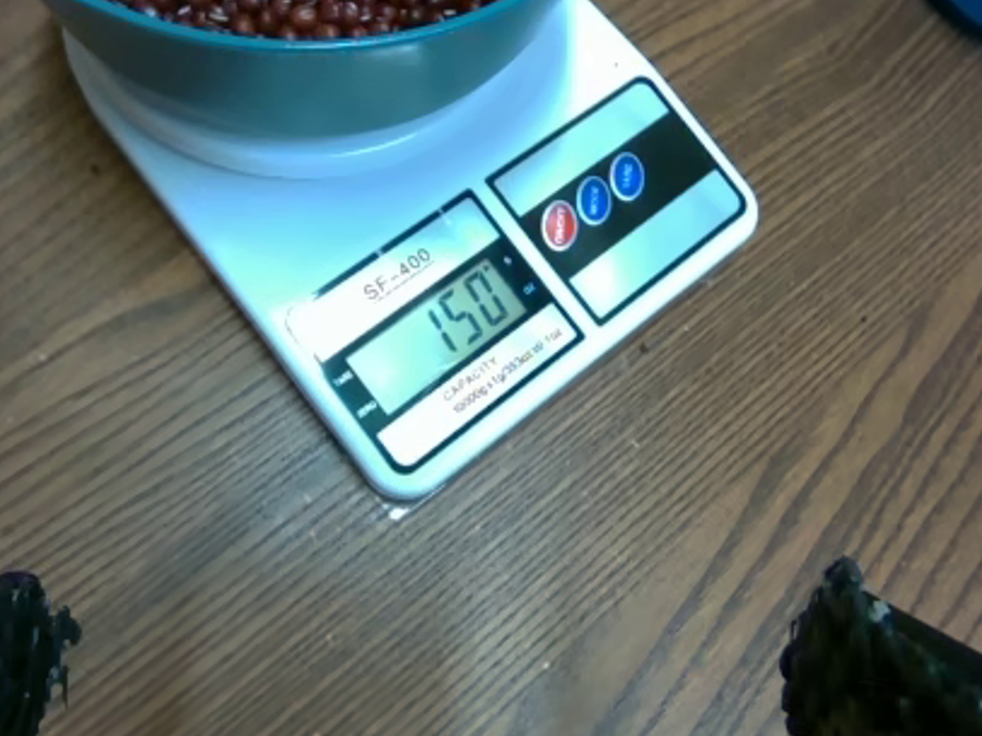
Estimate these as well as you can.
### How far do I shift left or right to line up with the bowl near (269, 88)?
It comes to 36 millimeters left.

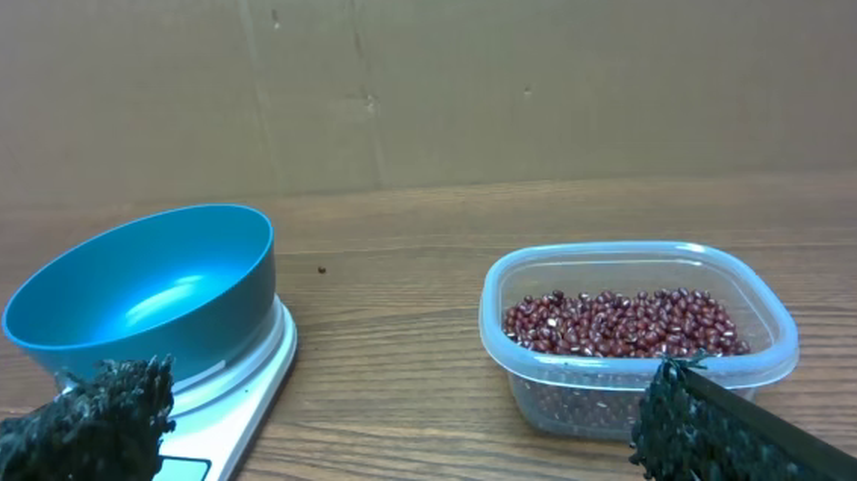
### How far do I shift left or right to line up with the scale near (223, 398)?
It comes to 122 millimeters left.

